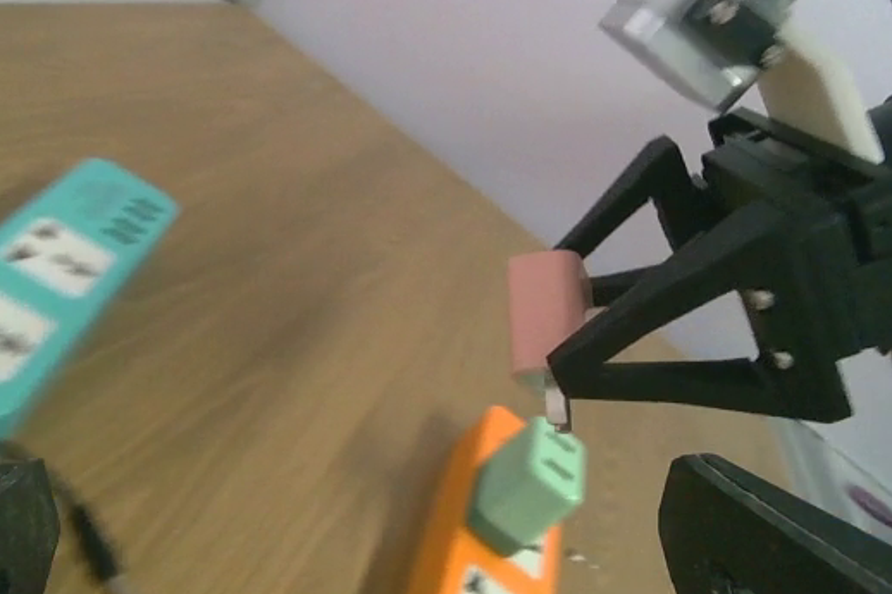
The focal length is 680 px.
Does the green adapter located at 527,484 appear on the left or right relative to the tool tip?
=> right
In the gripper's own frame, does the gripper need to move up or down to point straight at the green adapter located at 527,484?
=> down
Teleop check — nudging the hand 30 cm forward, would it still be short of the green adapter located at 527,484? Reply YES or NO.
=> NO
